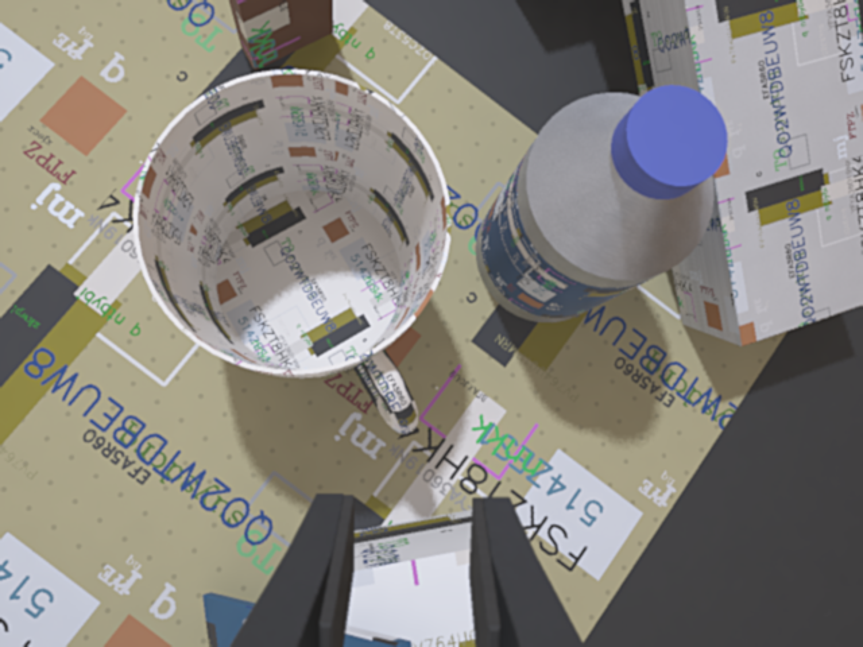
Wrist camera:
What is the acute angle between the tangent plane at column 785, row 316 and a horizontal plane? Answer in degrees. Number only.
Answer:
20
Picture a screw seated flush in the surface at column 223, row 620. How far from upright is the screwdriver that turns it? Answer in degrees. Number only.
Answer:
60
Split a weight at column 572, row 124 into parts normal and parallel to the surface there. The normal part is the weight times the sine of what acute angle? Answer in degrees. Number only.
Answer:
35
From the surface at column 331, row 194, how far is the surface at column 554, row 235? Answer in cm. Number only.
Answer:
13.1
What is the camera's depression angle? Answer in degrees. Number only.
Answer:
80
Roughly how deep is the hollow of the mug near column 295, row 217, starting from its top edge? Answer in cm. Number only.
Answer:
9.8
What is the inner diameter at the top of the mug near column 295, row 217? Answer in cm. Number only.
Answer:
9.7
